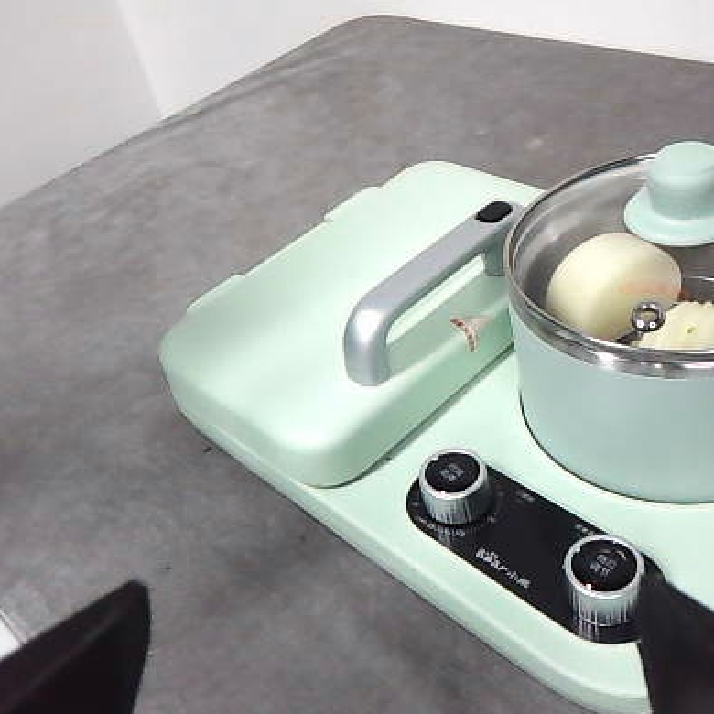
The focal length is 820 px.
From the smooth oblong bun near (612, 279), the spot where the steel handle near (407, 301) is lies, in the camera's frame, 0.100 m left, 0.008 m down and 0.018 m forward.
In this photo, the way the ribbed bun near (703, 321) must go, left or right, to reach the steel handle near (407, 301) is left.
